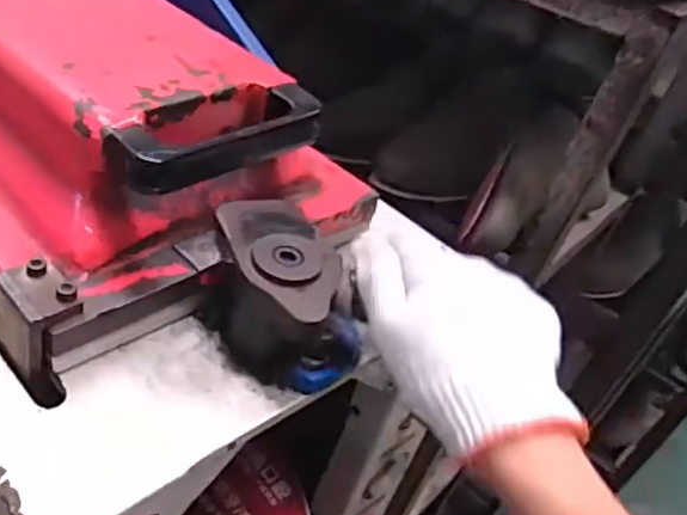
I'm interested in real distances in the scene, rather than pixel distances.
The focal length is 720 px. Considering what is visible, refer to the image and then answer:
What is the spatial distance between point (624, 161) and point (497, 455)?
59.1 cm

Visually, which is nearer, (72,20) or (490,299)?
(490,299)

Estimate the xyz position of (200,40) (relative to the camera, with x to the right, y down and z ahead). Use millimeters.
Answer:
(-107, -160, 517)

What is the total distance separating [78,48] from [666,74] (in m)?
0.61

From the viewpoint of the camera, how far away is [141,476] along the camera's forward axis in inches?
15.07

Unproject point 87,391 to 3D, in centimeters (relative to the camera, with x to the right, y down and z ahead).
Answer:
(-15.6, 8.2, 41.4)

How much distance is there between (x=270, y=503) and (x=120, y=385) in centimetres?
34.5

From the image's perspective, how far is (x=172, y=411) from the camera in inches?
16.46

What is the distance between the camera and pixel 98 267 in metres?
0.43

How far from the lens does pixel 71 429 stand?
1.289ft

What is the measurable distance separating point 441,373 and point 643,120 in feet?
1.89

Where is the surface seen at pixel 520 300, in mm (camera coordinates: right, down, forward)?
(93, 24, 434)

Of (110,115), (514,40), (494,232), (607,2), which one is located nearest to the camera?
(110,115)

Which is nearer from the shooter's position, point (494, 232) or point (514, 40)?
point (494, 232)

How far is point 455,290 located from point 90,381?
22.1 cm

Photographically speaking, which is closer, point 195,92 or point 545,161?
point 195,92

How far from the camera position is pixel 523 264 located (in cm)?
67.5

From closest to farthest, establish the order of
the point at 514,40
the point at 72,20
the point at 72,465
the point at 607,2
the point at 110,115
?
the point at 72,465 → the point at 110,115 → the point at 72,20 → the point at 607,2 → the point at 514,40

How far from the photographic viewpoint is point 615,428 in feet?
4.96

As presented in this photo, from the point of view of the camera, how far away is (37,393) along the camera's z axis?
0.40 metres

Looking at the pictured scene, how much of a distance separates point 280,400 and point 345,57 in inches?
18.55

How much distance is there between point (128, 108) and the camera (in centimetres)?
42.2

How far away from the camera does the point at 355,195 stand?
0.56m
